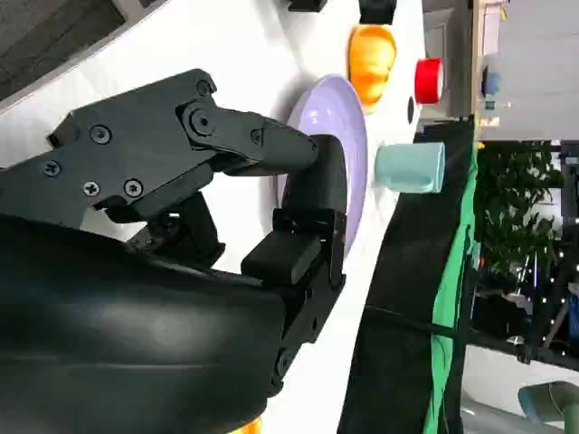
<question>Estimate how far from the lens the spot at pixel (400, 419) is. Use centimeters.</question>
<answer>~79.9 centimeters</answer>
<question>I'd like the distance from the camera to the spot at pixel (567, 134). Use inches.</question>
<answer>~85.6 inches</answer>
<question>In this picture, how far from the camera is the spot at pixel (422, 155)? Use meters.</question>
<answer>~0.530 meters</answer>
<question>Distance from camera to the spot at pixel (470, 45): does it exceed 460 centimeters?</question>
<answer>No</answer>
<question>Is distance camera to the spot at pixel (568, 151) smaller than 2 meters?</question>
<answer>No</answer>
